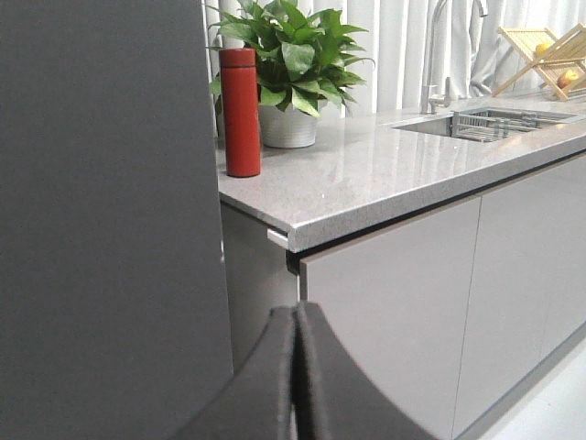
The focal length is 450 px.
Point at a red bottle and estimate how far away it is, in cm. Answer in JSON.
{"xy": [240, 112], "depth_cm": 82.2}
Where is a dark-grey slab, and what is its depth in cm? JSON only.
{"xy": [102, 221], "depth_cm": 36.9}
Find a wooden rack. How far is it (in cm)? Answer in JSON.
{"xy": [549, 50], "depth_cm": 171.5}
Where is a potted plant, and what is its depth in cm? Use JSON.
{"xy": [288, 64], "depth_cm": 93.6}
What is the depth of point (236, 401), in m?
0.072
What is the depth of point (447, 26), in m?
1.615
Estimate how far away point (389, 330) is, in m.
0.864
